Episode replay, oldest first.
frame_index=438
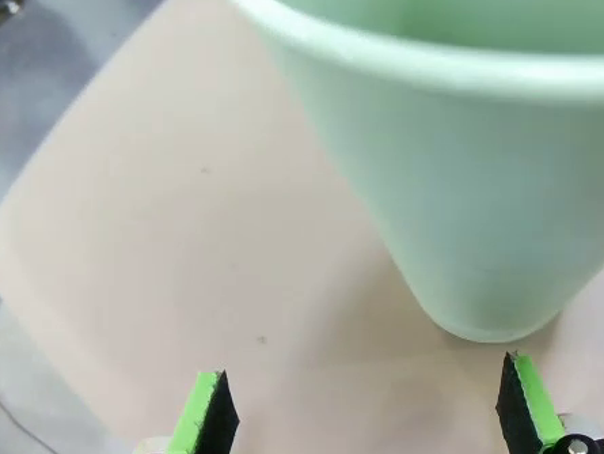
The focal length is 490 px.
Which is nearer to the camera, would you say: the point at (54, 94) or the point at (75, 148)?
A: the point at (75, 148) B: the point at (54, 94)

A

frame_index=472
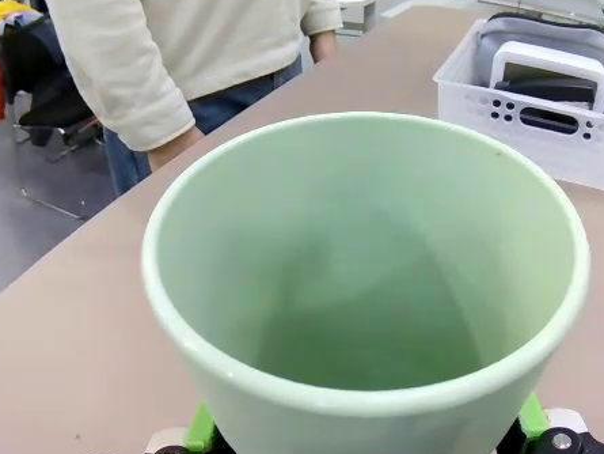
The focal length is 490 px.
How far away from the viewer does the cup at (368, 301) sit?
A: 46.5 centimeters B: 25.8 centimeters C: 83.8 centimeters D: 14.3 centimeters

D

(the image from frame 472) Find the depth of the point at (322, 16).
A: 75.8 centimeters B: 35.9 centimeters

A

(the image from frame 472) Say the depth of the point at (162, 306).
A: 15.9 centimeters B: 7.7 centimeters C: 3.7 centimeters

B

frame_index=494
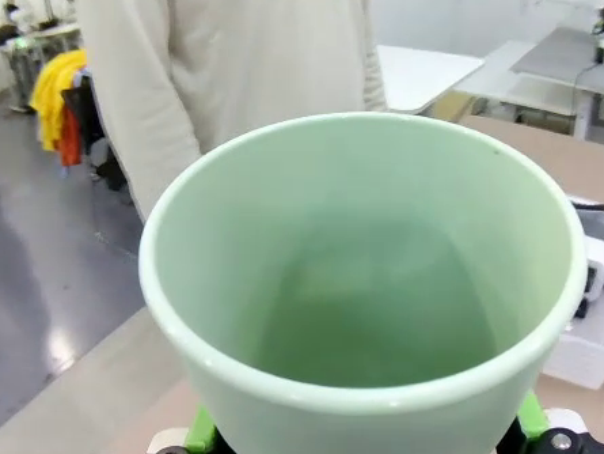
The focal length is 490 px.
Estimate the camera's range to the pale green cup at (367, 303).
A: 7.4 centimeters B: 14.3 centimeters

B

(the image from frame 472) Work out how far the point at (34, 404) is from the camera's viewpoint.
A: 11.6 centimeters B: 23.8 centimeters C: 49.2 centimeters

B

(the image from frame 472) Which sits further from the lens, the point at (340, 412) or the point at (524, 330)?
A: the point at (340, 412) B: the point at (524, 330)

B

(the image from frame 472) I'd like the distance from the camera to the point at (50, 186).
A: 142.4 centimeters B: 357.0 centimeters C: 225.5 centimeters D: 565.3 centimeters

C

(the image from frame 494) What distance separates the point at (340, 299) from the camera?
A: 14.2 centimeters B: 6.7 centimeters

A

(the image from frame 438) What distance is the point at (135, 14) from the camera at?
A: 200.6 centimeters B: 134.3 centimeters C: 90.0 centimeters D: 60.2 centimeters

A

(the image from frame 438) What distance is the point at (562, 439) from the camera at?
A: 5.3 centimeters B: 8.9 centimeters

B

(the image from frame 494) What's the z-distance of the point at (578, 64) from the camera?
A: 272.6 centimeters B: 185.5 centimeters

B

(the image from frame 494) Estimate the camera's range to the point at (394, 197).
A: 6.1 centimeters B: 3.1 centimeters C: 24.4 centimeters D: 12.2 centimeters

D

